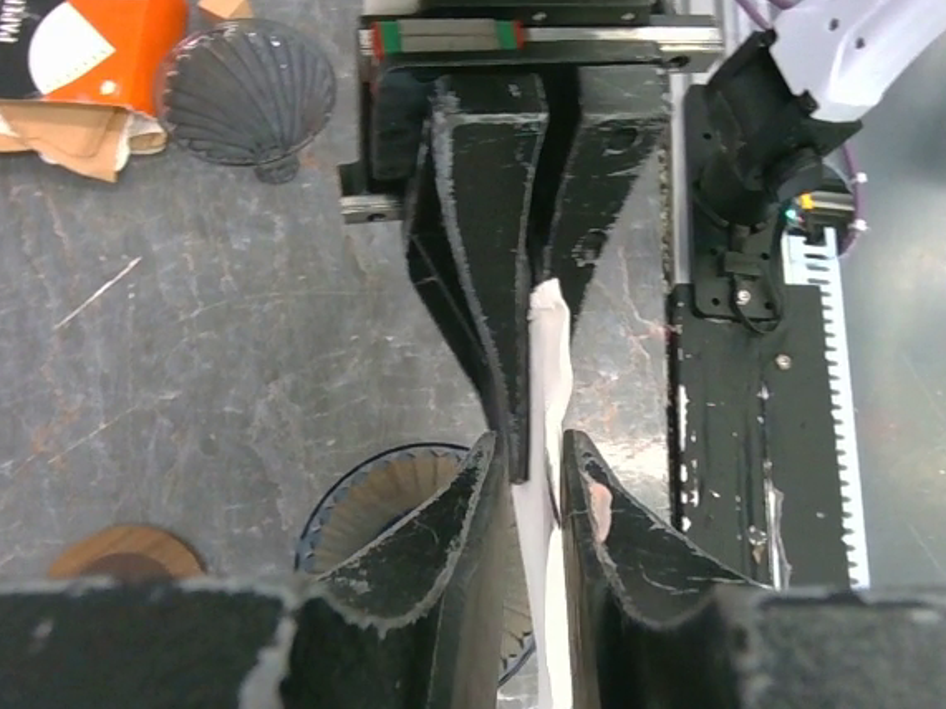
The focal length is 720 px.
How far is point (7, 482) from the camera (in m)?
0.435
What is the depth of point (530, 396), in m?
0.202
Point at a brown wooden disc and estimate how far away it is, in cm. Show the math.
Location: (128, 552)
Endpoints: (62, 553), (196, 553)
Apparent span = 196 - 62 = 134 px
True span ~ 7.7 cm
Depth = focal length * true span / apparent span = 720 * 7.7 / 134 = 41.4 cm
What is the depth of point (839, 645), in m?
0.032
